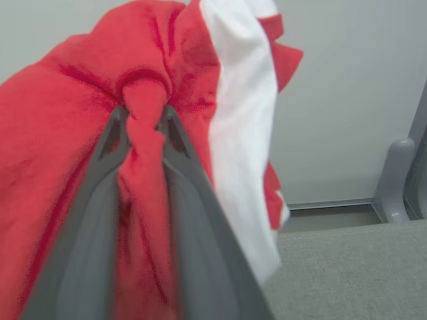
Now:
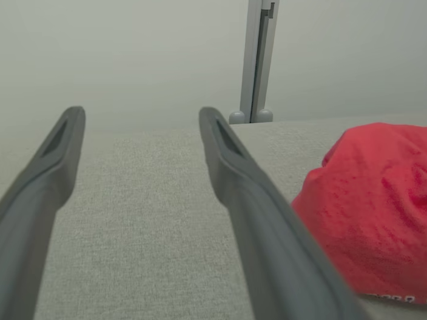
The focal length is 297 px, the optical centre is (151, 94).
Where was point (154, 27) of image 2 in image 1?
[294, 38]
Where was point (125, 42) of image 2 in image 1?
hidden
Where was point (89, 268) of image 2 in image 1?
out of view
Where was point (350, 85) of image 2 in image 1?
out of view
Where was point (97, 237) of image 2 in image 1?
out of view
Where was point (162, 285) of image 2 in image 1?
out of view
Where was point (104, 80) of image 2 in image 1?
hidden
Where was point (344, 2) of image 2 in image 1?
out of view
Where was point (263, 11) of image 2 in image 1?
out of view
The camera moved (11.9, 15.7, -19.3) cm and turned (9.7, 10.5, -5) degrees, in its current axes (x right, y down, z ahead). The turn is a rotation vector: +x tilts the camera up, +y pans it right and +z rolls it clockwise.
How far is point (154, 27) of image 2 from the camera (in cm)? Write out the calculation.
In image 1: (294, 38)
Lens distortion: small
With the camera's turn undone = (294, 38) rotated by (-9.7, -10.5, 5) degrees = (232, 100)
Shift in x = 232 - 154 = 78 px
Pixels from centre = 232 - 151 = 81 px
Depth = (focal length * move right - pixels from centre * move ahead) / shift = (297 * 11.9 - 81 * (-19.3)) / 78 = (3534.3 - (-1563.3)) / 78 = 5097.6 / 78 = 65.4 cm
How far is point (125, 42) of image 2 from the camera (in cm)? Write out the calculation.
In image 1: hidden, so can't triangulate
Depth by eye: about 66.7 cm
